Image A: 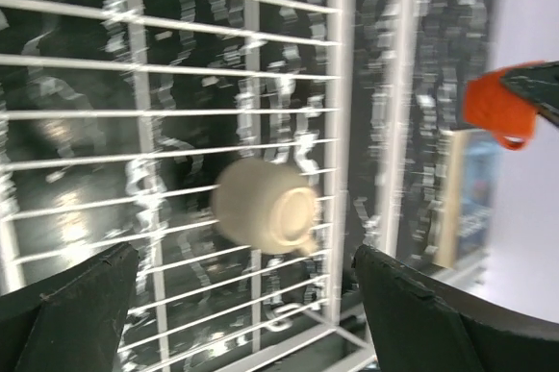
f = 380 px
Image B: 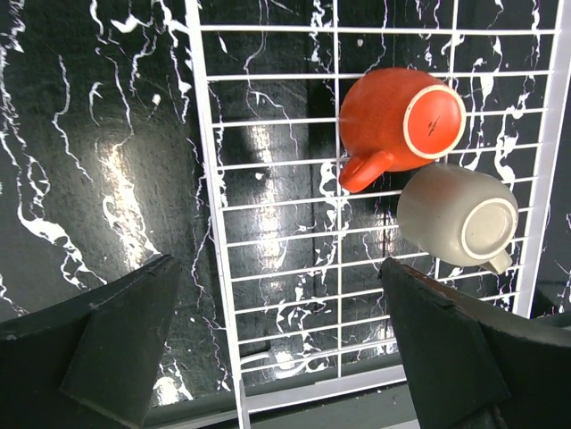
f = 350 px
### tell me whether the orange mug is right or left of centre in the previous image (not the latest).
right

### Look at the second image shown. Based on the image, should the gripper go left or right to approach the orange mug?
right

